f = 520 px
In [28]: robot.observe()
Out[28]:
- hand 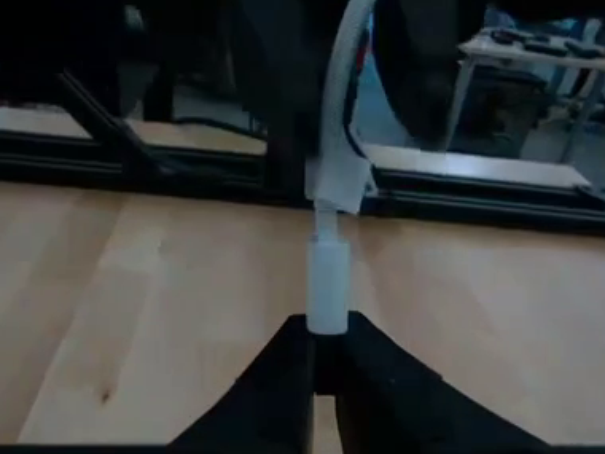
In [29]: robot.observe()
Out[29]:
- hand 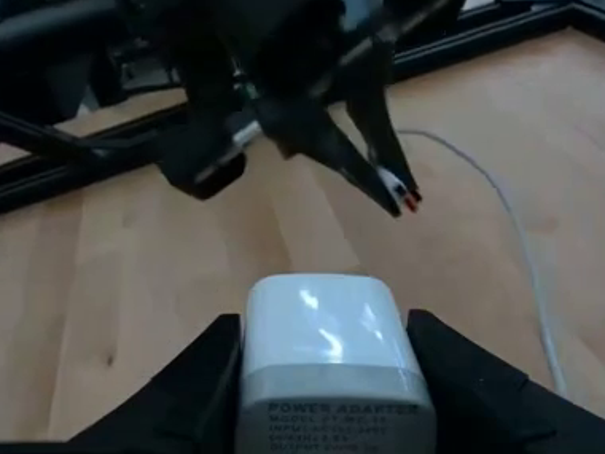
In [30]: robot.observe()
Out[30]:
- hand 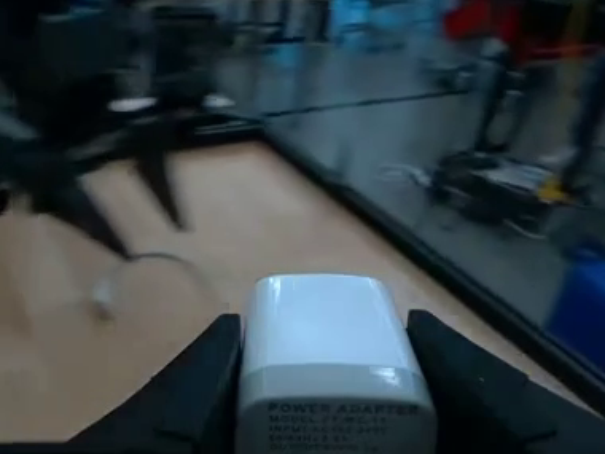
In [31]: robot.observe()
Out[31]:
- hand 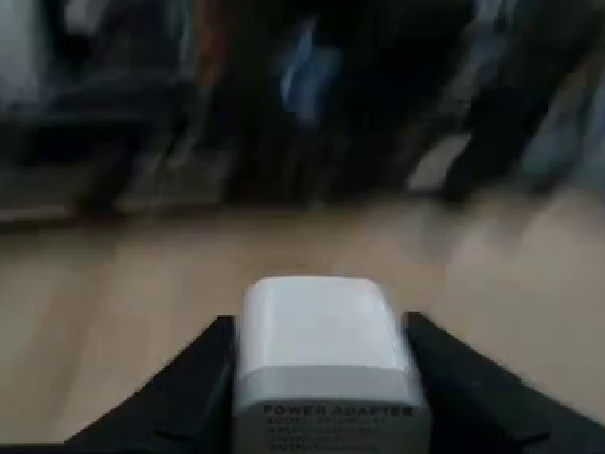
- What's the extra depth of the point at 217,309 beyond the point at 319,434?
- Around 216 millimetres
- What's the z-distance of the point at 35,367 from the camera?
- Around 247 millimetres
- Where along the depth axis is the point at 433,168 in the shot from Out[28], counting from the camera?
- Around 622 millimetres
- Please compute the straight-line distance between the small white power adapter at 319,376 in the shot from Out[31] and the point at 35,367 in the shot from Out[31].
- Around 225 millimetres
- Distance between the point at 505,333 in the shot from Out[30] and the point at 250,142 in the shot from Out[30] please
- Around 417 millimetres
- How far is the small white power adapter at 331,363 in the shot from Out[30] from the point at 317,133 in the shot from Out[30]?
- Around 3145 millimetres
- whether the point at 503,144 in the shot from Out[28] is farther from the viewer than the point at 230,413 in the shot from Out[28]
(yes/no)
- Yes
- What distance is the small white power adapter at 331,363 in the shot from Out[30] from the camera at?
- Around 81 millimetres
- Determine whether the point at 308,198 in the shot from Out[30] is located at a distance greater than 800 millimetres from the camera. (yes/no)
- No
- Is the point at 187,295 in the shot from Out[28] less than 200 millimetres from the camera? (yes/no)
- No
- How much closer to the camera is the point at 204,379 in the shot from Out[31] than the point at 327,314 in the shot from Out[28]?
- 25 millimetres
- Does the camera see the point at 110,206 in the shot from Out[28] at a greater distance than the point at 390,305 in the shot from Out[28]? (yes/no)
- Yes
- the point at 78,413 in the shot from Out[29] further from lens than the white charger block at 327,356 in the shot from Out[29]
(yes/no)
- Yes
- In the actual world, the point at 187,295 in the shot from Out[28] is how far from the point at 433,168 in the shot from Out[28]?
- Around 368 millimetres
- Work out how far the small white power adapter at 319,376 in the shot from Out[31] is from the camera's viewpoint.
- Around 75 millimetres
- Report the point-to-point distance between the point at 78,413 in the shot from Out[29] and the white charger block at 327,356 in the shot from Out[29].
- Around 277 millimetres
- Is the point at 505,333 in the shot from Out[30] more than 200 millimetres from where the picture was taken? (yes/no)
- Yes
